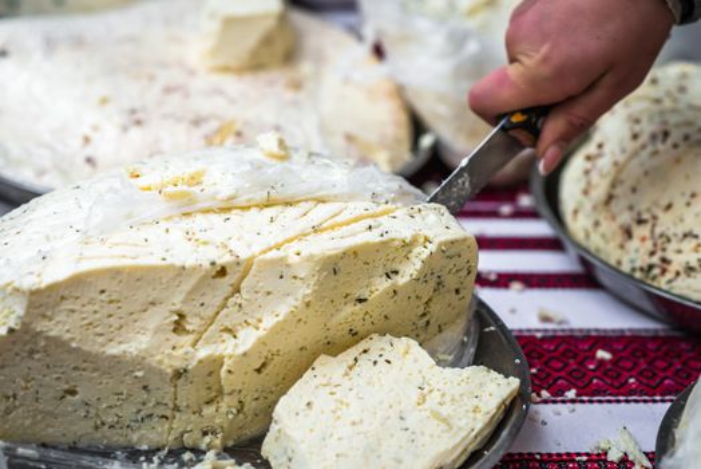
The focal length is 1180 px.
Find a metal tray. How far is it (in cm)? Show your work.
Location: (670, 425)
Edges: (657, 462), (689, 385)
Span in the image = √((689 − 657)² + (462 − 385)²) = 83 px
Actual span ≈ 4.2 cm
Distance from the camera = focal length × actual span / span in the image = 1180 × 4.2 / 83 = 59.7 cm
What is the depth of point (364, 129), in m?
0.905
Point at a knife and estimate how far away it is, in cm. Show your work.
Location: (490, 157)
Edges: (432, 203), (549, 107)
Span in the image = √((549 − 432)² + (203 − 107)²) = 151 px
Actual span ≈ 8.8 cm
Distance from the camera = focal length × actual span / span in the image = 1180 × 8.8 / 151 = 68.8 cm
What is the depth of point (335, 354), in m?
0.613
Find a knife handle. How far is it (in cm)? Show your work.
Location: (526, 123)
Edges: (505, 130), (549, 110)
Span in the image = √((549 − 505)² + (130 − 110)²) = 48 px
Actual span ≈ 2.8 cm
Distance from the camera = focal length × actual span / span in the image = 1180 × 2.8 / 48 = 68.8 cm
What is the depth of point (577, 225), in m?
0.792
